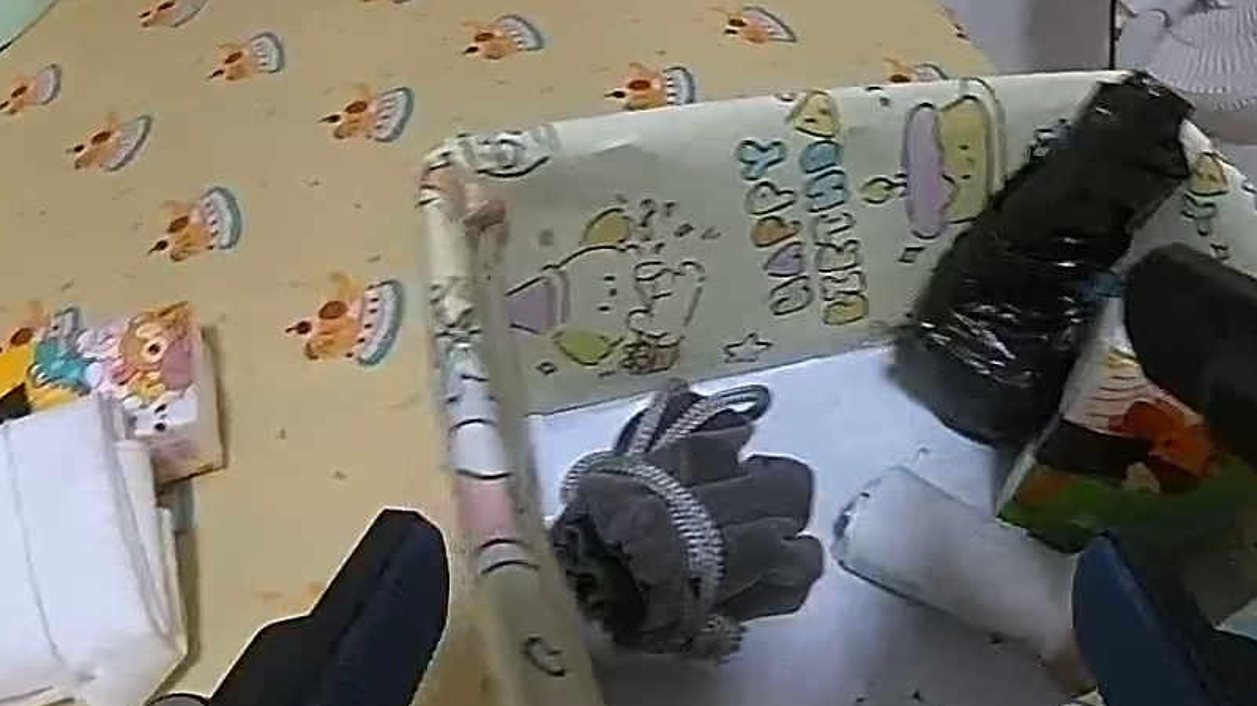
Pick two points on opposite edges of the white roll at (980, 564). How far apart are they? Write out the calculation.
Real span ≈ 2.6 cm
Endpoints: (952, 619), (1001, 523)
Apparent span = √((1001 - 952)² + (619 - 523)²) = 108 px
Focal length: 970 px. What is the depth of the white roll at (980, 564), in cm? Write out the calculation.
Distance from the camera = focal length · real span / apparent span = 970 · 2.6 / 108 = 23.4 cm
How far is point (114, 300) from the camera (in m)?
0.278
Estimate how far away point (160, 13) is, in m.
0.415
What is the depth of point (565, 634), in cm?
12.8
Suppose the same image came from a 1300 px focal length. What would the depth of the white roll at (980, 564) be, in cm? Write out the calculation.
Distance from the camera = focal length · real span / apparent span = 1300 · 2.6 / 108 = 31.3 cm
